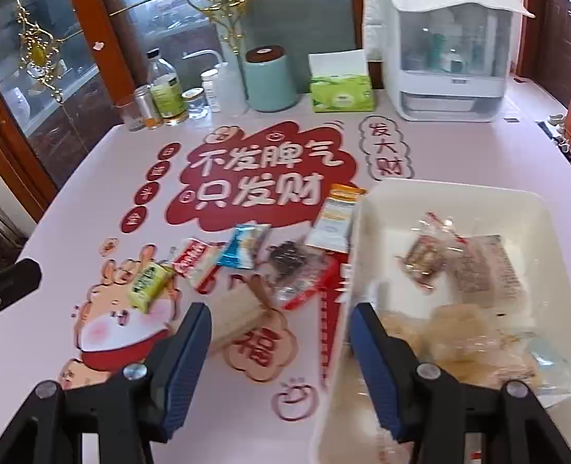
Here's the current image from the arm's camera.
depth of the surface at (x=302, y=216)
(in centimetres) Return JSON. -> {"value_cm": 45.6}
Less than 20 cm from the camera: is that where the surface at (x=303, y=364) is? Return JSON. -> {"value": false}
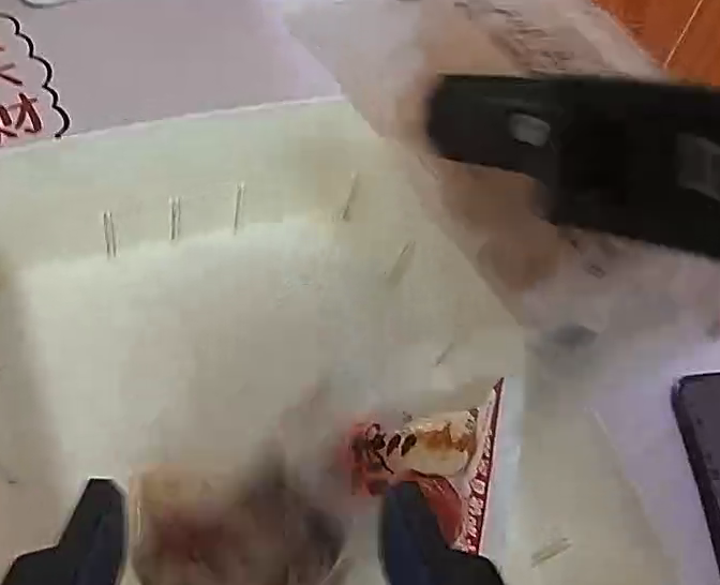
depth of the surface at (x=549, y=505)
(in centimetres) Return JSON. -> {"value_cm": 28.7}
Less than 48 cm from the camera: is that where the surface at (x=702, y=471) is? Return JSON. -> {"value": true}
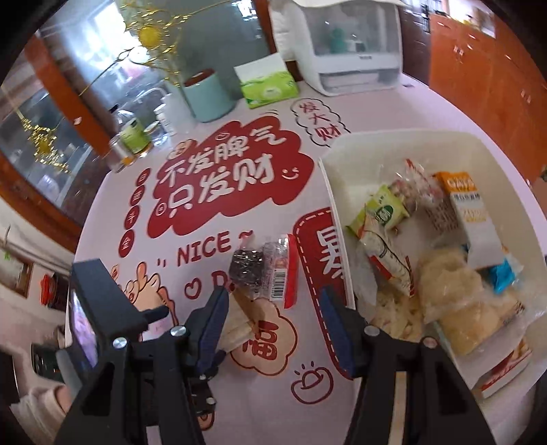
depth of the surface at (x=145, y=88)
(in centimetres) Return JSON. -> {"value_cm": 41.7}
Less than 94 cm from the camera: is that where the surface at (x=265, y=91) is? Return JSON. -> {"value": true}
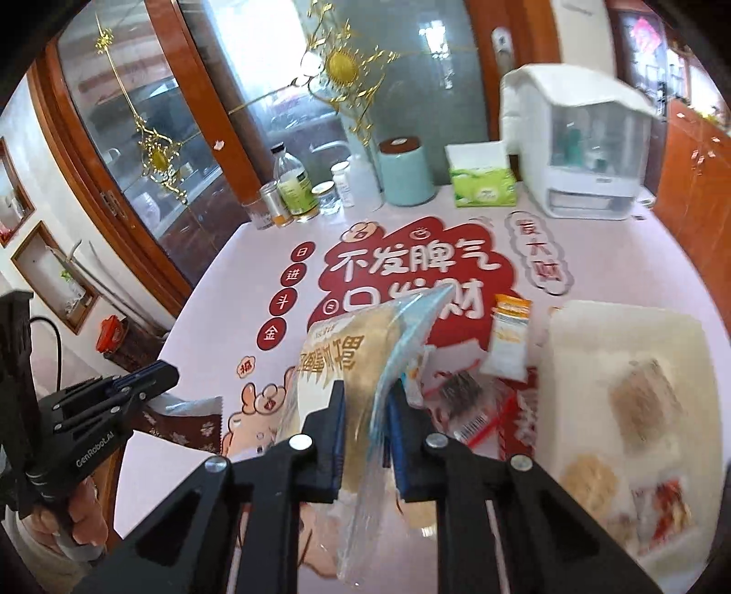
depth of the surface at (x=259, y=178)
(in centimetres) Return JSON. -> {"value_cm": 64.8}
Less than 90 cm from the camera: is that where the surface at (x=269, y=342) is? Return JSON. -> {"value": true}
